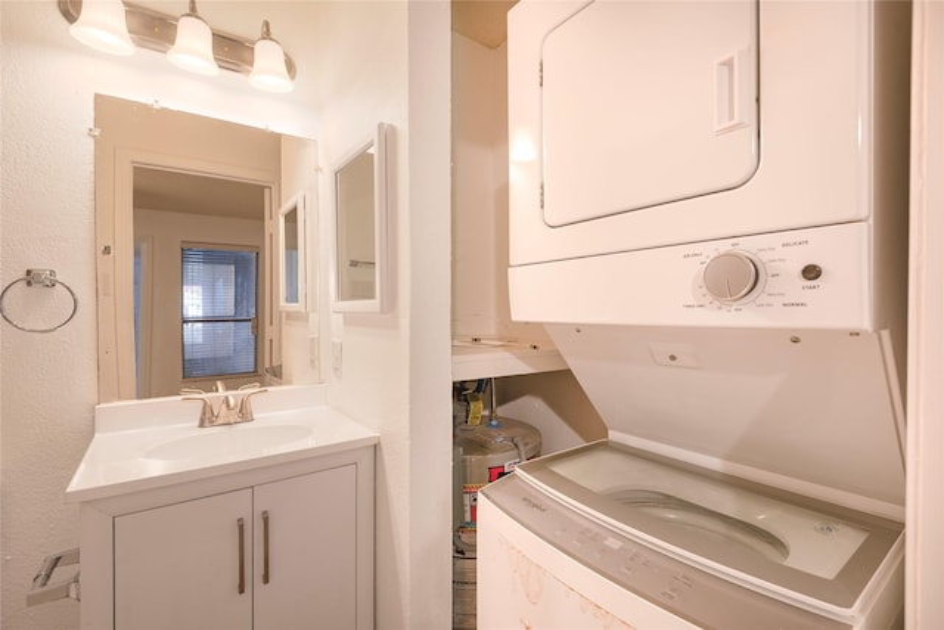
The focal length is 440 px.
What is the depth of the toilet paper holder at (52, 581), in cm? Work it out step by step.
Endpoints: (77, 548), (27, 606)
Real size ≈ 21.9 cm
Size in pixels = sqrt((77 - 27)^2 + (606 - 548)^2) = 77 px
Distance = focal length * real size / size in pixels = 440 * 21.9 / 77 = 125.1 cm
